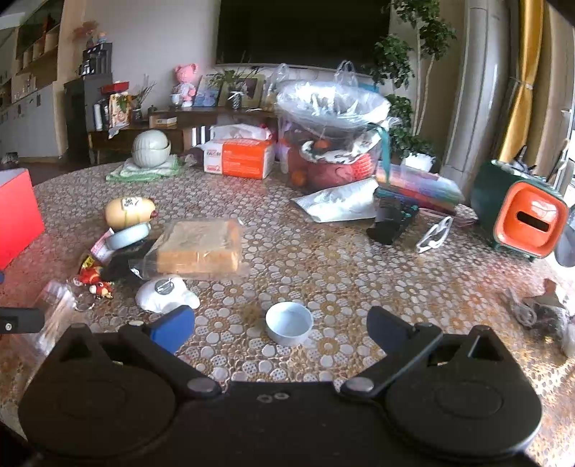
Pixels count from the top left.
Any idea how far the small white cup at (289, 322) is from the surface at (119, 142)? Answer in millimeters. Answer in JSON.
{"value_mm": 2334}
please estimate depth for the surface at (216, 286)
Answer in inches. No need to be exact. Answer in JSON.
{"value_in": 10}
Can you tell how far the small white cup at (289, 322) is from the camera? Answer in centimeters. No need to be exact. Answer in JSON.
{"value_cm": 23}
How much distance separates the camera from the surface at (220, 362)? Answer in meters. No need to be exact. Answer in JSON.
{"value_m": 0.19}
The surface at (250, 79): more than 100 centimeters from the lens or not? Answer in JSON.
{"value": true}
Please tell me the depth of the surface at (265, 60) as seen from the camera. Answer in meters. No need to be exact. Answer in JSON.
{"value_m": 1.52}
